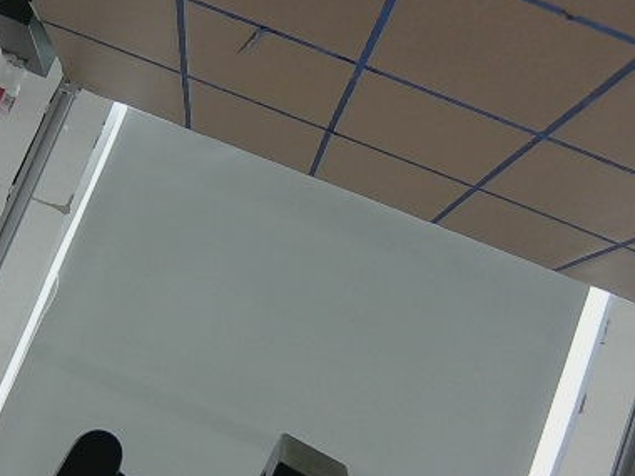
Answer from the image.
What is the distance between the camera and the surface at <52, 2> (m)? Leave out the unit. Answer: 1.10
Length of the straight line joining the surface at <480, 86> and the surface at <557, 294> (m)? Leave out the unit. Answer: 1.72
What's the camera's distance to the surface at <557, 294> (m)? Leave out the unit. Answer: 2.52
Quick one: the surface at <49, 301> or the surface at <480, 86>, which is farther out from the camera? Answer: surface at <49, 301>
how far away is the surface at <32, 303> from the camera in this shot
Answer in m. Leave out the unit. Answer: 2.42
Let me check the distance from the surface at <513, 354> to the surface at <49, 301>. Answer in m. Leave out the unit. Answer: 1.49
